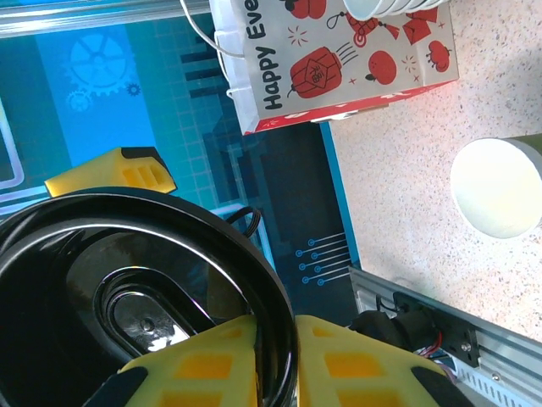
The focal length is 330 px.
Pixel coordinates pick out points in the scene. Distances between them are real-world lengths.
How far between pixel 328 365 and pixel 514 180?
32.1 cm

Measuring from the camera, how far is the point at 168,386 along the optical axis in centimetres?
5.8

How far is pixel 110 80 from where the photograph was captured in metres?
0.762

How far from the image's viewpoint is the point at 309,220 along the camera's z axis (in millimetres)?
873

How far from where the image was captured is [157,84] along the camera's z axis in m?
0.785

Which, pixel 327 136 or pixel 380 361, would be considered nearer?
pixel 380 361

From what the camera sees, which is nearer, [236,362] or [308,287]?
[236,362]

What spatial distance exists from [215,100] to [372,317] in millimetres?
603

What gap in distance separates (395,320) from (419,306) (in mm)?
59

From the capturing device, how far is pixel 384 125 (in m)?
0.581

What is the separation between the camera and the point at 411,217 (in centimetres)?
57.6

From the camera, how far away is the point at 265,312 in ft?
0.263

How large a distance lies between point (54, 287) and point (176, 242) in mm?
54

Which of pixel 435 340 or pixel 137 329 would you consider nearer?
pixel 137 329

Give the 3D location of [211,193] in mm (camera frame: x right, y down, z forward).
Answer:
(-150, -32, 817)

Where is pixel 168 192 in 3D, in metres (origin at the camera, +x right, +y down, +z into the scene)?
(-0.053, -0.008, 0.169)

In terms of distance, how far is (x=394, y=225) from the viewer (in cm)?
63.4

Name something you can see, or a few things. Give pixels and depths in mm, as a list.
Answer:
- red-and-white printed bag (347, 59): 366 mm
